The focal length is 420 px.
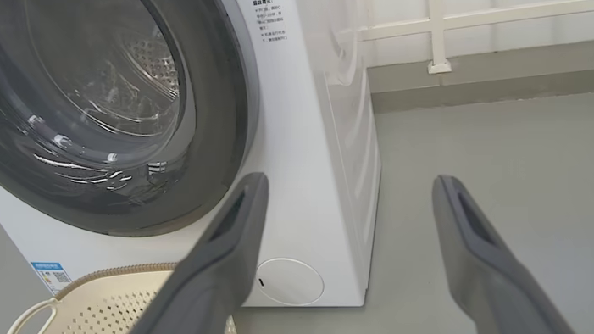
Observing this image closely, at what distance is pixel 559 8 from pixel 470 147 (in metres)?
0.445

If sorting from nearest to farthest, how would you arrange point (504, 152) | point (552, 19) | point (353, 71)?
1. point (353, 71)
2. point (504, 152)
3. point (552, 19)

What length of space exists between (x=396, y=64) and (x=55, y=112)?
0.855 meters

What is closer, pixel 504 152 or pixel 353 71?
pixel 353 71

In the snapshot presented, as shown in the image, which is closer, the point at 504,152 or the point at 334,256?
the point at 334,256

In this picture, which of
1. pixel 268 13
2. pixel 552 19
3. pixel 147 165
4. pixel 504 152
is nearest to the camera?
pixel 268 13

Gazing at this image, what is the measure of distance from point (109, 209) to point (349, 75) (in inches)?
14.78

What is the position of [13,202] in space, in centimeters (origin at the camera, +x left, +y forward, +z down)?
(42.2, 66.6, 5.1)

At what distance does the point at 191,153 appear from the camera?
49.9 centimetres

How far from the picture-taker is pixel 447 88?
103.8 centimetres

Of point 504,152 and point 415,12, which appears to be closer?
point 504,152

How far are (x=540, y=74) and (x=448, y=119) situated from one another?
25.6 cm

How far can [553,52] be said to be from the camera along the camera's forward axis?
3.441 ft

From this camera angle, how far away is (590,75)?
953mm

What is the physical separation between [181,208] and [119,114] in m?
0.160

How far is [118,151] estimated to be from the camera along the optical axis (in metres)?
0.582

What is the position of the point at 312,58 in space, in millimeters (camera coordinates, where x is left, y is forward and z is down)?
(-16, 443, -118)

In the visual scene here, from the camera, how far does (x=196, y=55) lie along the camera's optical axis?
422 mm

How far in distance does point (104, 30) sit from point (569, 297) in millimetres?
700

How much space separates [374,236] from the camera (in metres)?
0.761

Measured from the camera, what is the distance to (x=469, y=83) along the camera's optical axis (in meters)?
1.026

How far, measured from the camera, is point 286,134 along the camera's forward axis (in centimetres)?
48.6

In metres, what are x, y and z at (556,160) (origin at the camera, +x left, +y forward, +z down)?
(-0.531, 0.813, -0.010)
